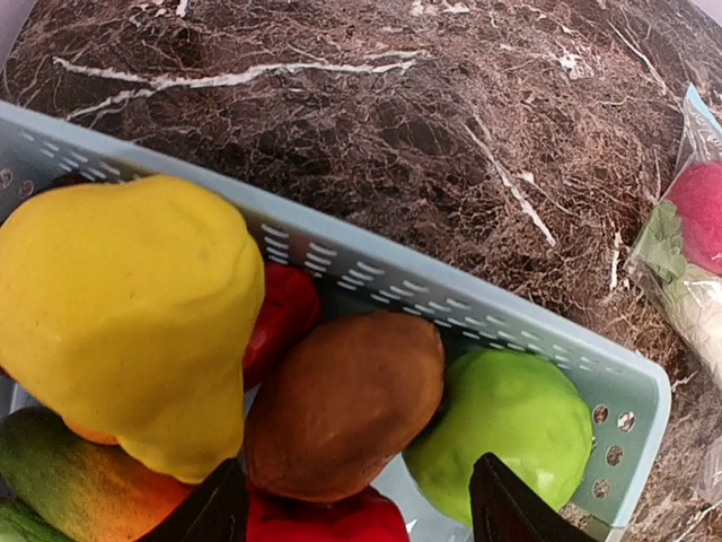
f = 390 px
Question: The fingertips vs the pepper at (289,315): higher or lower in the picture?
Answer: In the picture, the fingertips appear lower than the pepper at (289,315).

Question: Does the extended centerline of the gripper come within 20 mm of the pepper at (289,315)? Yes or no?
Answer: No.

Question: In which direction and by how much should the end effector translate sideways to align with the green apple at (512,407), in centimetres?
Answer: Just about 5.1 cm right.

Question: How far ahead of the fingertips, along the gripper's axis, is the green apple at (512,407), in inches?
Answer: Close to 1.0 in.

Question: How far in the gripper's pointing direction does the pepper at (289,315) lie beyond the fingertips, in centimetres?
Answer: The pepper at (289,315): 5.4 cm.

